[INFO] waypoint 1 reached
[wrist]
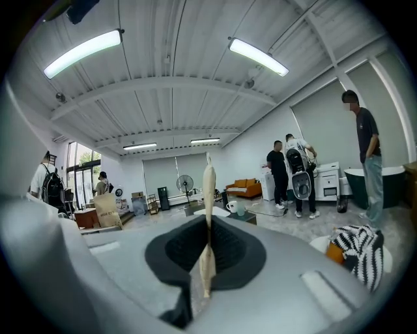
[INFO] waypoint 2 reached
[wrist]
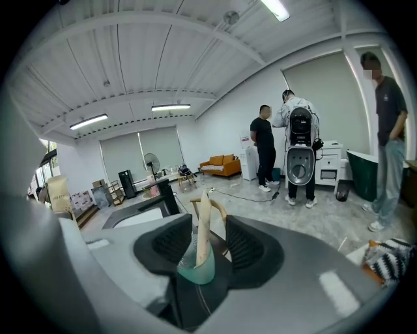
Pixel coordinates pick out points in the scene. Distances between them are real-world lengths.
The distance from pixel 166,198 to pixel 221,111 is 3.8 m.
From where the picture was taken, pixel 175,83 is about 2.0 m away.
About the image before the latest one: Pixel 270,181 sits 2.9 m from the camera.
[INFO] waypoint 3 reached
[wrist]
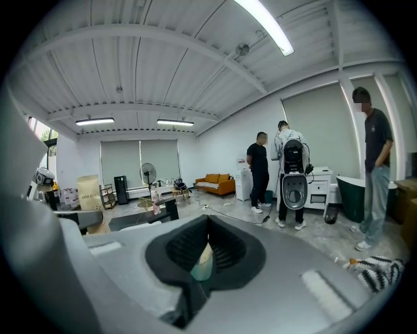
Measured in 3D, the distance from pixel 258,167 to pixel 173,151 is 4.1 m.
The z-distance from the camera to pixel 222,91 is 2.2 m.
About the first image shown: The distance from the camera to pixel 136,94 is 1.4 m.
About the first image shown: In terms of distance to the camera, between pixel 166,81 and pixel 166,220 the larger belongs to pixel 166,220.
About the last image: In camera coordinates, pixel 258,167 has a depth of 1.9 m.
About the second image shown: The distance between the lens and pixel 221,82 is 2.4 m.
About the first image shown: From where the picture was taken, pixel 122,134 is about 2.5 m away.
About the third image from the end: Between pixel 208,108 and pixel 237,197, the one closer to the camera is pixel 208,108.
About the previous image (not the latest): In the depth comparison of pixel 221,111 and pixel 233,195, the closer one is pixel 233,195.
